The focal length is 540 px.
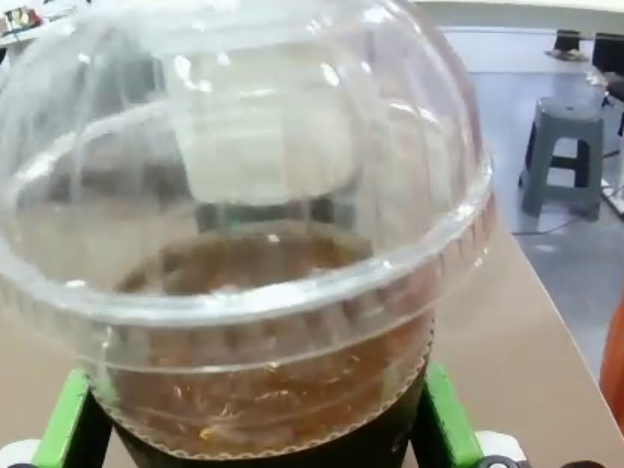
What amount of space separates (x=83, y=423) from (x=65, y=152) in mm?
64

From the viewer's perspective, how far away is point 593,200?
200.3cm

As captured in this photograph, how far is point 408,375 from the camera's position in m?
0.10

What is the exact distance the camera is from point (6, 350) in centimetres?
26.9

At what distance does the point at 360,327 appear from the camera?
0.08 meters

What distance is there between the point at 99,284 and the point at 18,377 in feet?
0.71

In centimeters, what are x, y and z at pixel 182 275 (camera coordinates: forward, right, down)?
(8.2, -2.0, 0.6)

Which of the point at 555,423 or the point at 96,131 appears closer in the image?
the point at 96,131

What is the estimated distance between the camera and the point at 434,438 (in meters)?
0.11

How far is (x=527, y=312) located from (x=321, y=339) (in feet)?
0.75

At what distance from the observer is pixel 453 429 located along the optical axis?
10.8 cm

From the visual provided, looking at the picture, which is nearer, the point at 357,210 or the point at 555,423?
the point at 357,210

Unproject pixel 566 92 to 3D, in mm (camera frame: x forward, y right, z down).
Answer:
(3501, 1822, -991)

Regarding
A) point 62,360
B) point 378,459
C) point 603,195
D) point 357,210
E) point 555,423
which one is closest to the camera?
point 357,210

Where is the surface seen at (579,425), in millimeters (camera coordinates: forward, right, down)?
(207, 117, 82)

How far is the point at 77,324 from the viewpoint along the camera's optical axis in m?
0.08

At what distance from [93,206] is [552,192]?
7.262ft

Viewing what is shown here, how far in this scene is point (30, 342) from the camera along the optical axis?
10.76 inches

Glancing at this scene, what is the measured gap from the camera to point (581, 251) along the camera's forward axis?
185.9 cm

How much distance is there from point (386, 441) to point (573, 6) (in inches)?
69.28

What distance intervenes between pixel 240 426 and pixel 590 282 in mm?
1879

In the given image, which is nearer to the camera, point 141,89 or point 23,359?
point 141,89

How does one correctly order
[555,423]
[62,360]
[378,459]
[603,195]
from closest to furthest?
[378,459] → [555,423] → [62,360] → [603,195]
